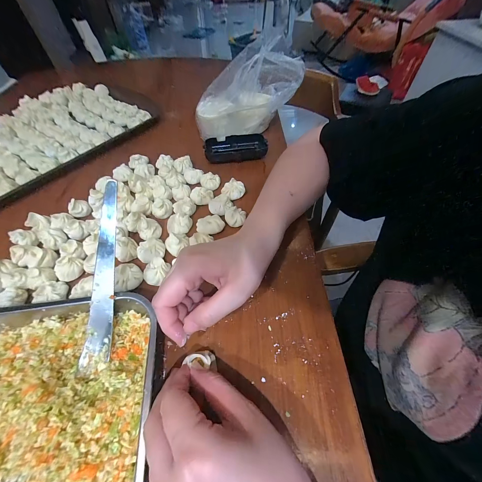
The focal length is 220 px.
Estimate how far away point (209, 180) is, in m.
0.350
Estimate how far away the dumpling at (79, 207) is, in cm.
32.5
